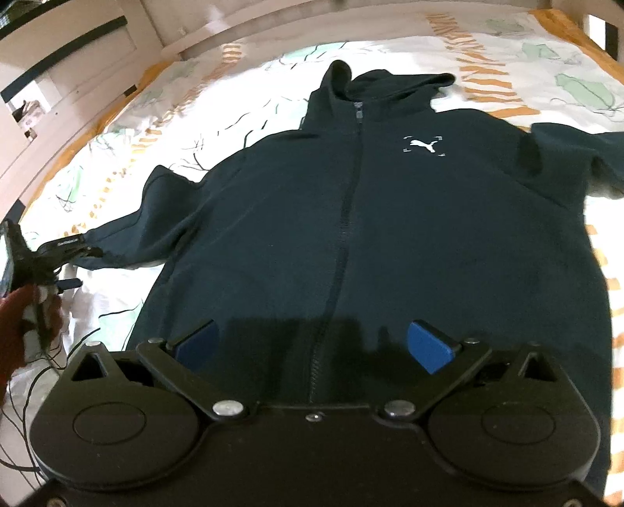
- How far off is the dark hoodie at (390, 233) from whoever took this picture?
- The camera is 23.5 cm from the dark hoodie at (390, 233).
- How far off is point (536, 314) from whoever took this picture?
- The camera is 15.2 cm from point (536, 314).
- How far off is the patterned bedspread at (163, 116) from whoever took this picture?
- The camera is 73.4 cm from the patterned bedspread at (163, 116).
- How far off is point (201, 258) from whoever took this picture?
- The camera is 28.7 cm from point (201, 258).
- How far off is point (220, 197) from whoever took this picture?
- The camera is 33.6 cm from point (220, 197).
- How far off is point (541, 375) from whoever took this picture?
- The camera is 6.2 cm from point (541, 375).
